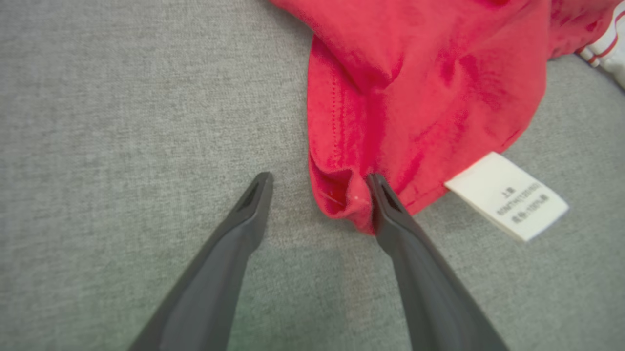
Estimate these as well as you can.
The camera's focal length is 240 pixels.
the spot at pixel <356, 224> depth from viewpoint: 3.6 in
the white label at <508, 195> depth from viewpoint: 3.2 in
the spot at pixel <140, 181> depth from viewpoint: 3.4 in
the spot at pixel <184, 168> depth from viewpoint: 3.5 in
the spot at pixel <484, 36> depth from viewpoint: 5.0 in
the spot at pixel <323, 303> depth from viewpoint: 3.4 in
